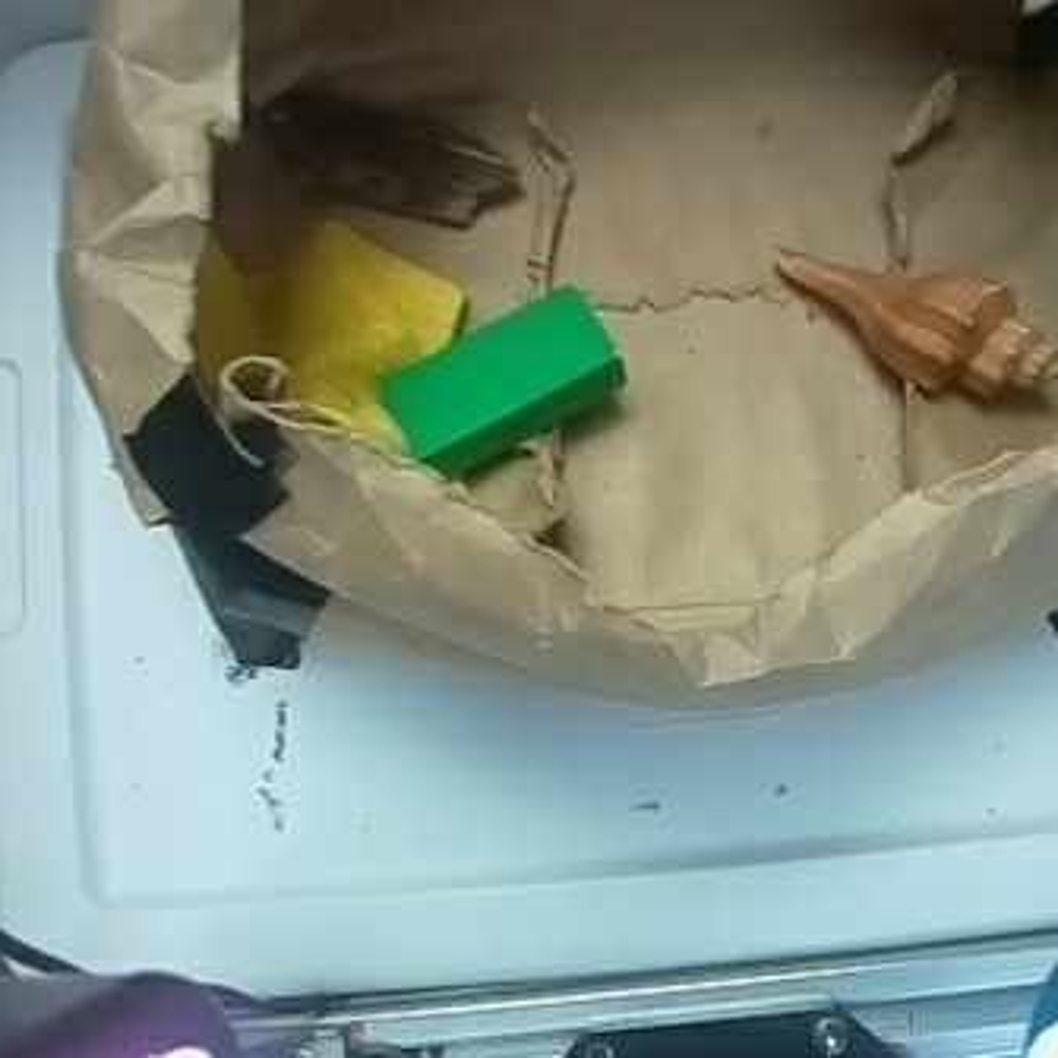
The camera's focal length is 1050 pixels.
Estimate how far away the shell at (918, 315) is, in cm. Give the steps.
Real size ≈ 3.0 cm
Edge pixels: (910, 387), (924, 275)
Size in the image = sqrt((924 - 910)^2 + (387 - 275)^2) = 113 px
Distance = focal length * real size / size in the image = 1050 * 3.0 / 113 = 27.9 cm
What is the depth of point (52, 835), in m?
0.296
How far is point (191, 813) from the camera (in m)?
0.296
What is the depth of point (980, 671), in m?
0.293
